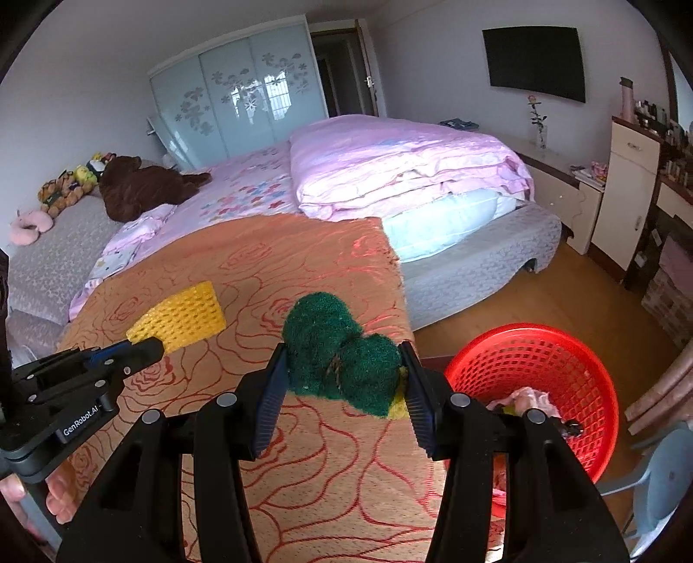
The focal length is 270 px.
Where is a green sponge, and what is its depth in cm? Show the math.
Pixel: (333, 362)
Edge pixels: (282, 335), (398, 367)
Size in the image = √((398 - 282)² + (367 - 335)²) = 120 px
Actual size ≈ 5.1 cm
Distance from the camera = focal length × actual size / size in the image = 270 × 5.1 / 120 = 11.5 cm
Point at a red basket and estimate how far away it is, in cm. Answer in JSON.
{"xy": [509, 358], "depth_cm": 26.5}
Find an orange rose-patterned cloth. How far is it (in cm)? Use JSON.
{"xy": [342, 483], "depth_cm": 13.4}
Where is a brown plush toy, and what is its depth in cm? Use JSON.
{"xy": [131, 190], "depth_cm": 111.7}
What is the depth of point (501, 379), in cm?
28.7
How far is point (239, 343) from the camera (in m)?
0.238
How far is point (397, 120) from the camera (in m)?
1.404
